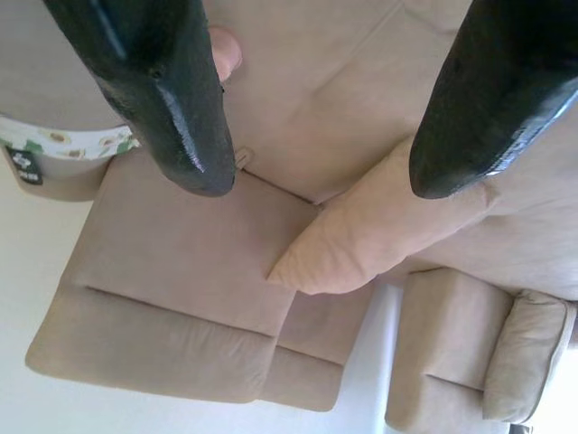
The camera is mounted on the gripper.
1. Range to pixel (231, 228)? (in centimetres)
~94.3 cm
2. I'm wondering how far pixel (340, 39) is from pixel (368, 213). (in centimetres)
~36.1 cm
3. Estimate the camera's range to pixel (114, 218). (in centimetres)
~84.8 cm
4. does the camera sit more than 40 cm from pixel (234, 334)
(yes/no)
yes
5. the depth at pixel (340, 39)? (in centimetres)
~54.3 cm
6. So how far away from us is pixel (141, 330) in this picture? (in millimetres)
~886 mm
